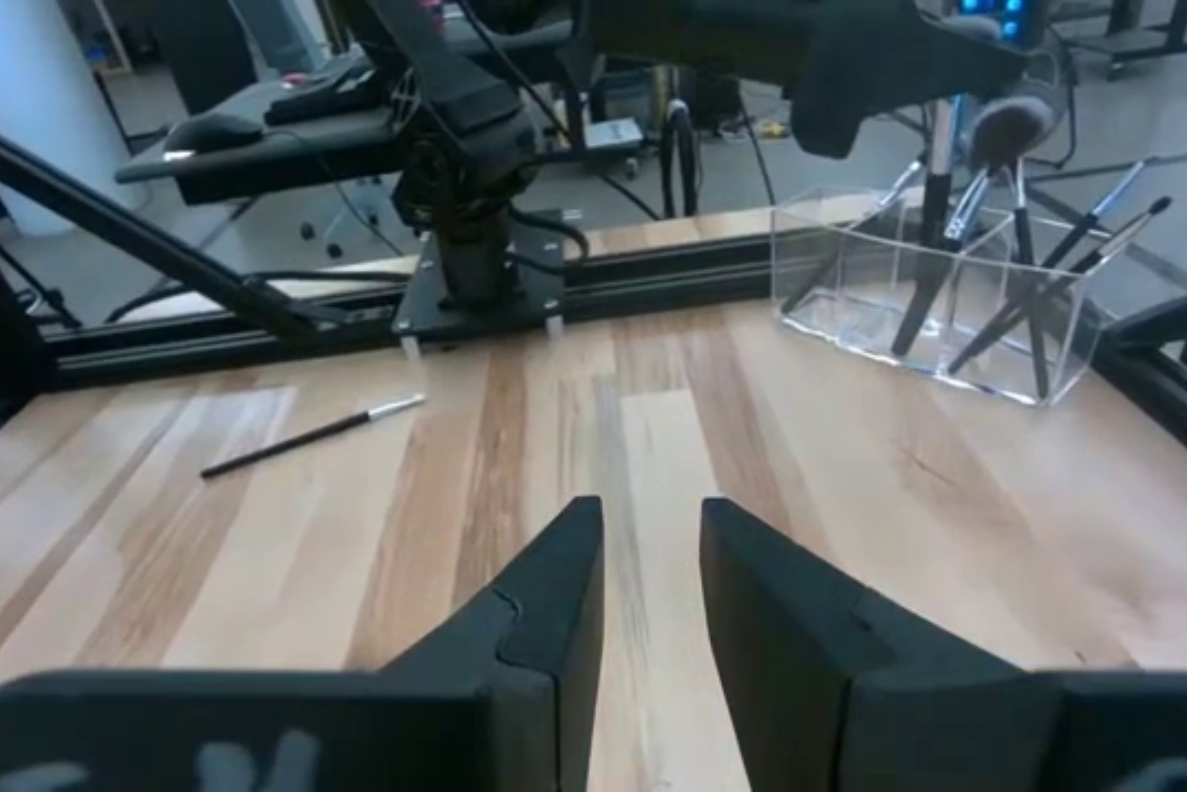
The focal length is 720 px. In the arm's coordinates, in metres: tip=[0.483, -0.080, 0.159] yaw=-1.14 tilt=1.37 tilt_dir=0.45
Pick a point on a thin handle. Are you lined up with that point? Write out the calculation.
Thin handle: at (938, 175)
Where the gripper would land, going straight down: below the image
Error right in the image ≈ 0.186 m
Error up in the image ≈ 0.324 m
Image right, in the arm's axes = (cos(yaw), sin(yaw)) = (cos(-1.14), sin(-1.14)) = (0.418, -0.909)
Image up, in the arm's axes = (-sin(yaw), cos(yaw)) = (0.909, 0.418)
Move = error right × image right + error up × image up = 0.186 × (0.418, -0.909) + 0.324 × (0.909, 0.418) = (0.372, -0.034) m
Goal = tip + move = (0.483, -0.080) + (0.372, -0.034) = (0.855, -0.114) m
Distance to move = √(0.372² + (-0.034)²) = 0.374 m
Lined up (within 0.02 m)? 0.374 ≥ 0.02, so no
